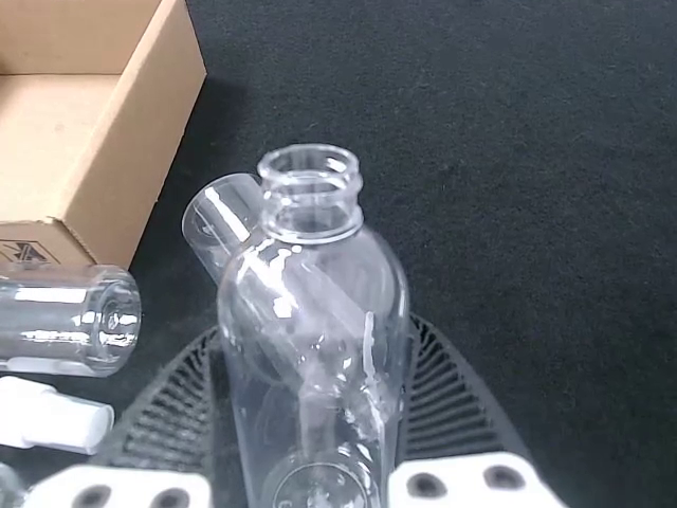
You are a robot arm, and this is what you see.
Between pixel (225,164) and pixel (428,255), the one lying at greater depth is pixel (225,164).
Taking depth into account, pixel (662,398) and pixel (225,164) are 203 mm apart.
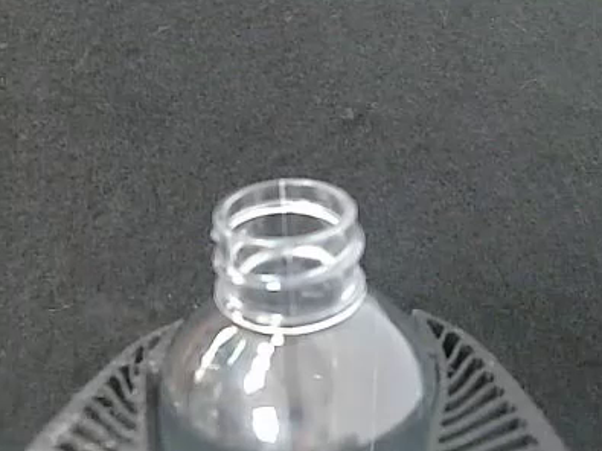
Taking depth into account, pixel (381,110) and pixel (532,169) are 55 mm apart.
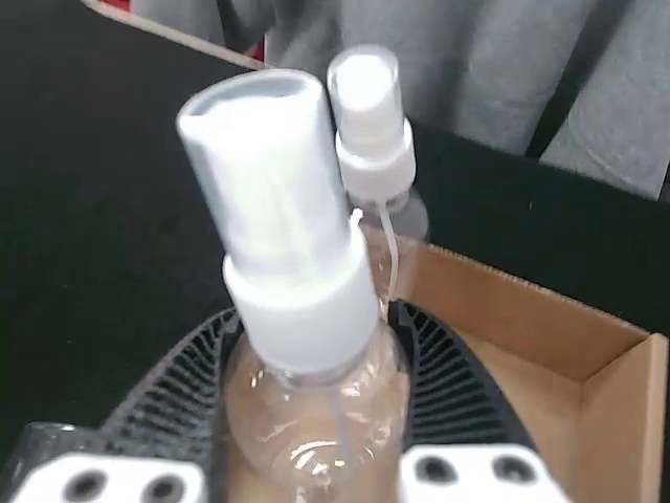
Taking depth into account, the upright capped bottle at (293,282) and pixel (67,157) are 277 mm apart.
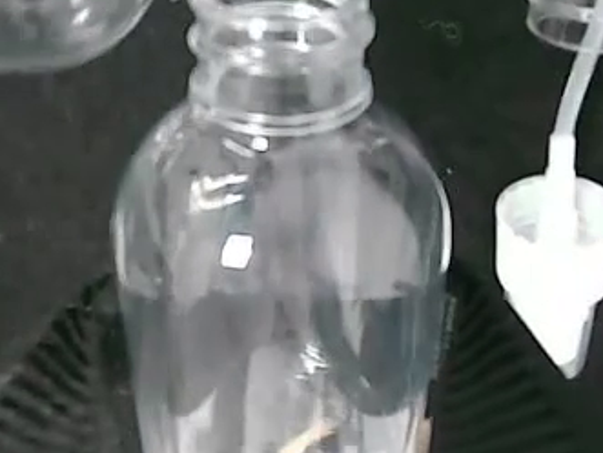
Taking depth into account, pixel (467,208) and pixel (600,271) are 28 mm apart.
